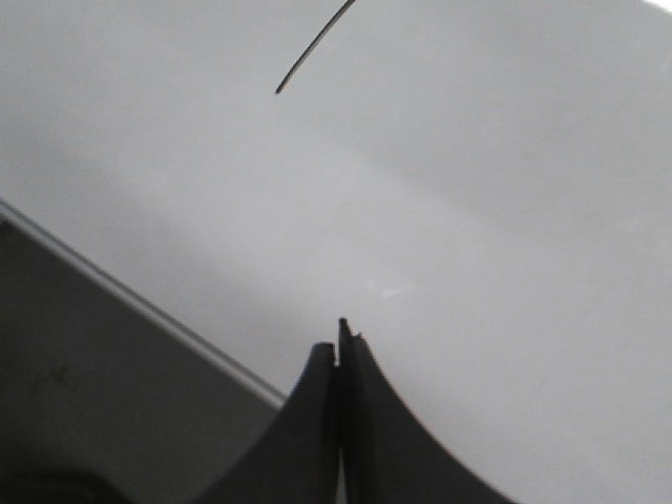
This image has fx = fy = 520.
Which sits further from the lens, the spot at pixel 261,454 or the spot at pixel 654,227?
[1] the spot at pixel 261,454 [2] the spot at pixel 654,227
[2]

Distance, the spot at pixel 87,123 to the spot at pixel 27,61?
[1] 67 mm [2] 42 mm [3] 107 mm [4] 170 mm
[1]

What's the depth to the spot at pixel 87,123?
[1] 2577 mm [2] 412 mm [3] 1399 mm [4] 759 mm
[2]

